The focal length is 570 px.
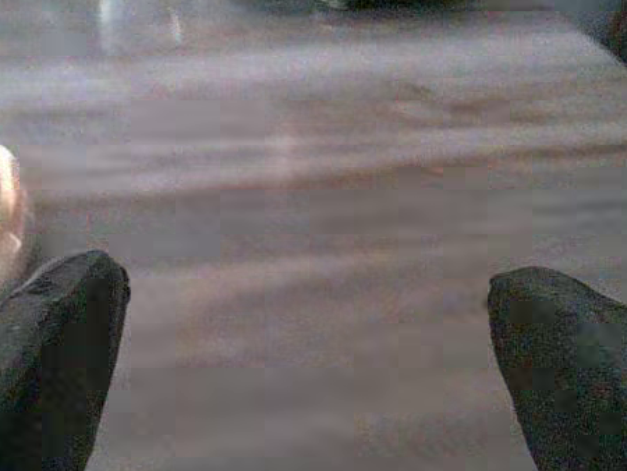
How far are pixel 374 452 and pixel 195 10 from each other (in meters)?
0.29

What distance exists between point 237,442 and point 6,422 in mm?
79

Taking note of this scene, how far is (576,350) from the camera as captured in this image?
3.06 inches

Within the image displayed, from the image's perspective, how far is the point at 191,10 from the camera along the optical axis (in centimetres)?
33.9

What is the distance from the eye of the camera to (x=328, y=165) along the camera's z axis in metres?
0.22

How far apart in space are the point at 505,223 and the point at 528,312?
0.370 ft

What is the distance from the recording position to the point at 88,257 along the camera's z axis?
0.09 m

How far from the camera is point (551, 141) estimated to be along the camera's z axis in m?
0.24

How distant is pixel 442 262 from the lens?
0.18m

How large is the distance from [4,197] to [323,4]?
23.8 cm

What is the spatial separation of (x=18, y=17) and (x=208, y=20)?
0.11 meters

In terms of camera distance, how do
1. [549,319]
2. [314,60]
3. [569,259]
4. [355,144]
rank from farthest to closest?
[314,60] → [355,144] → [569,259] → [549,319]

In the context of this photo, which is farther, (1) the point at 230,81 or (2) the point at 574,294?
(1) the point at 230,81

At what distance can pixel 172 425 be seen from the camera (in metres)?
0.13

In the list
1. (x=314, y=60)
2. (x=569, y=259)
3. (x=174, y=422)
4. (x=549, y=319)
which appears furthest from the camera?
(x=314, y=60)

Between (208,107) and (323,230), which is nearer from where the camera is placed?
(323,230)

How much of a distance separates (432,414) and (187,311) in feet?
0.23

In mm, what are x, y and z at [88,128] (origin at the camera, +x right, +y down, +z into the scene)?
(-95, -45, 231)

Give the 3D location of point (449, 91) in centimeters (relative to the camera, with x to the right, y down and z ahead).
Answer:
(6.3, -6.8, 27.3)

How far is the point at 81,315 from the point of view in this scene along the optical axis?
0.08 m

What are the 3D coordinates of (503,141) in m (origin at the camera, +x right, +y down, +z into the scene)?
(0.078, -0.039, 0.242)

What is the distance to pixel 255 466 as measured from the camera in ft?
0.41
